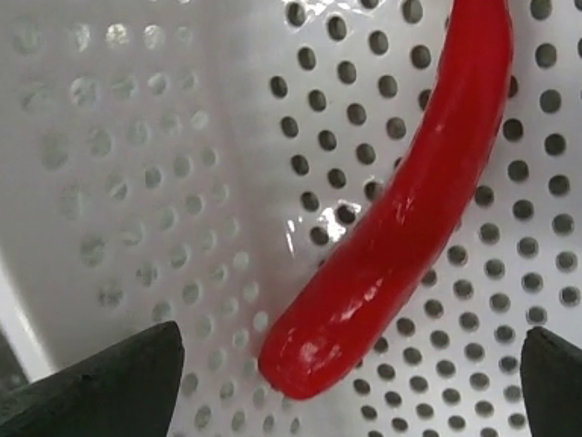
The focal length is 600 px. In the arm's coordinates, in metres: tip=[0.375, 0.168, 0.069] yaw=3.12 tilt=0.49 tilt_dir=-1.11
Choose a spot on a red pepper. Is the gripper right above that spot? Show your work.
Red pepper: at (372, 273)
Where the gripper would land: (365, 304)
Offset right in the image ~ 0.002 m
Offset up in the image ~ 0.009 m
Image right, in the arm's axes = (cos(yaw), sin(yaw)) = (cos(3.12), sin(3.12)) = (-1.000, 0.022)
Image up, in the arm's axes = (-sin(yaw), cos(yaw)) = (-0.022, -1.000)
Move = offset right * image right + offset up * image up = 0.002 * (-1.000, 0.022) + 0.009 * (-0.022, -1.000) = (-0.002, -0.009) m
Target = tip + move = (0.375, 0.168) + (-0.002, -0.009) = (0.373, 0.159) m
Length of the move = sqrt((-0.002)**2 + (-0.009)**2) = 0.009 m
Lined up (within 0.02 m)? 0.009 < 0.02, so yes
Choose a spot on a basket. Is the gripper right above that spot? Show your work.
Basket: at (159, 102)
Where the gripper would land: (365, 304)
Offset right in the image ~ -0.052 m
Offset up in the image ~ 0.054 m
Image right, in the arm's axes = (cos(yaw), sin(yaw)) = (cos(3.12), sin(3.12)) = (-1.000, 0.022)
Image up, in the arm's axes = (-sin(yaw), cos(yaw)) = (-0.022, -1.000)
Move = offset right * image right + offset up * image up = -0.052 * (-1.000, 0.022) + 0.054 * (-0.022, -1.000) = (0.051, -0.055) m
Target = tip + move = (0.375, 0.168) + (0.051, -0.055) = (0.426, 0.113) m
Length of the move = sqrt(0.051**2 + (-0.055)**2) = 0.075 m
Lined up (within 0.02 m)? 0.075 >= 0.02, so no
